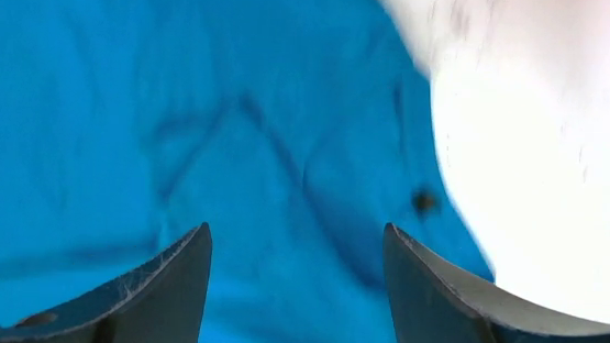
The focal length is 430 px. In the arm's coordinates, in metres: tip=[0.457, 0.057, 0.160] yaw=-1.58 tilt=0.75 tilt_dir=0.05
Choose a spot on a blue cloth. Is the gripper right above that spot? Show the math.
Blue cloth: at (165, 73)
Going straight down, the gripper lands at: (307, 185)
Error right in the picture ≈ -0.094 m
Error up in the picture ≈ 0.074 m
Picture right, in the arm's axes = (cos(yaw), sin(yaw)) = (cos(-1.58), sin(-1.58)) = (-0.009, -1.000)
Picture up, in the arm's axes = (-sin(yaw), cos(yaw)) = (1.000, -0.009)
Move = error right × picture right + error up × picture up = -0.094 × (-0.009, -1.000) + 0.074 × (1.000, -0.009) = (0.075, 0.093) m
Goal = tip + move = (0.457, 0.057) + (0.075, 0.093) = (0.532, 0.150) m
Length of the move = √(0.075² + 0.093²) = 0.119 m
Lined up (within 0.02 m)? 0.119 ≥ 0.02, so no
